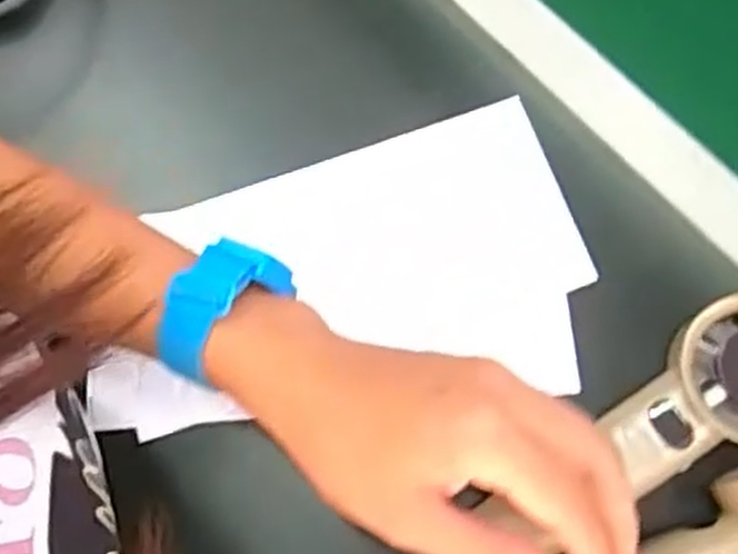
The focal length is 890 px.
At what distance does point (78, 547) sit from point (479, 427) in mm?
125

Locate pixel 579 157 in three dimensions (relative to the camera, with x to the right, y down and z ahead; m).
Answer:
(0.102, -0.058, 0.426)

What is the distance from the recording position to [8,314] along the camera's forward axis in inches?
9.91

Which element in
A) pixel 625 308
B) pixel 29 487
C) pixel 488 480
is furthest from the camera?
pixel 625 308

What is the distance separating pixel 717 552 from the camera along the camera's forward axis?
0.352 meters

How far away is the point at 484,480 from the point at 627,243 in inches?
6.87

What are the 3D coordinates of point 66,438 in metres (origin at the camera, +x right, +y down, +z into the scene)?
(-0.088, 0.046, 0.266)

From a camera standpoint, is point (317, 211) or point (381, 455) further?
point (317, 211)

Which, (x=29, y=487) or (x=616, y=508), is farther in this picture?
(x=616, y=508)

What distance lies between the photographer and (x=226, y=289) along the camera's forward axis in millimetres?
322

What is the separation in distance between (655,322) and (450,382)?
0.152 meters

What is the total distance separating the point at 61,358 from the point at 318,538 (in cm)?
19.0

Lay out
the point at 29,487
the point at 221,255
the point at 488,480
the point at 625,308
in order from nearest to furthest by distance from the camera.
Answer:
the point at 29,487, the point at 488,480, the point at 221,255, the point at 625,308

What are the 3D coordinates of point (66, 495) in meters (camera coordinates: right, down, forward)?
(-0.086, 0.061, 0.262)

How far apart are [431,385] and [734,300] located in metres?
0.138

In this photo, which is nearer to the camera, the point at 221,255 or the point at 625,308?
the point at 221,255

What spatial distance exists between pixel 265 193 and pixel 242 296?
11.1 cm

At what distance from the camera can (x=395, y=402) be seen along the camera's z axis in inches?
12.07

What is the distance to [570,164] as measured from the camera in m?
0.428

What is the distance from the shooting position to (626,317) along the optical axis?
1.368 ft

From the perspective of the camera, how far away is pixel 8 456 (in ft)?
0.795

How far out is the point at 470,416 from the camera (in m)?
0.293

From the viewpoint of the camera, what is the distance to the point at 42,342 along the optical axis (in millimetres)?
261
